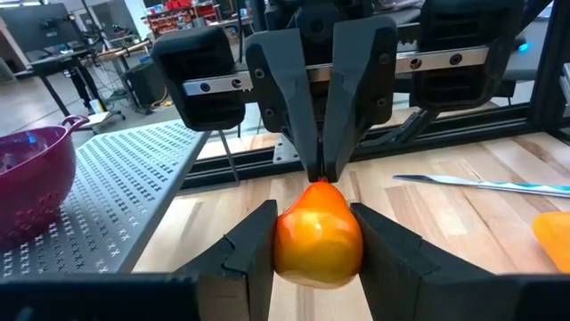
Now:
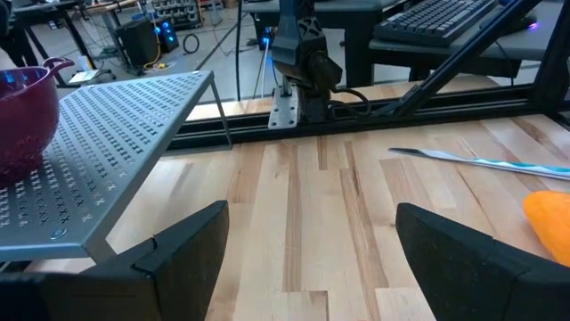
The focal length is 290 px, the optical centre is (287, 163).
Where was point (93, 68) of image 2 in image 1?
[104, 110]
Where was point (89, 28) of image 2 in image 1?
[100, 73]
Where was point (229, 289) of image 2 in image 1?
out of view
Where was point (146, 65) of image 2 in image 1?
[154, 104]
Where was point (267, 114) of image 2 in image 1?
[272, 149]
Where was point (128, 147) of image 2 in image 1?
[140, 195]
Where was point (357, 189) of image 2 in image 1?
hidden
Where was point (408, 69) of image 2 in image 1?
[407, 95]
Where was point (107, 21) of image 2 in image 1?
[116, 66]
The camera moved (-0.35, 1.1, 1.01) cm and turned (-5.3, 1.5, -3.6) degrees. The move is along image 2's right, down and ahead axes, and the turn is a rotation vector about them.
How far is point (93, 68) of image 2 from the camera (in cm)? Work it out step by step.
Match in image 1: (104, 110)
Lens distortion: small
With the camera's turn undone = (104, 110) rotated by (5.3, -1.5, 3.6) degrees = (93, 68)
Parallax in x = 93 - 93 = 0 px, too small to triangulate
Depth by eye ≈ 372.0 cm
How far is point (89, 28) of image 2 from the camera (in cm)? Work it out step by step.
Match in image 1: (100, 73)
Lens distortion: small
With the camera's turn undone = (100, 73) rotated by (5.3, -1.5, 3.6) degrees = (89, 28)
Parallax in x = 89 - 89 = 0 px, too small to triangulate
Depth by eye ≈ 373.1 cm
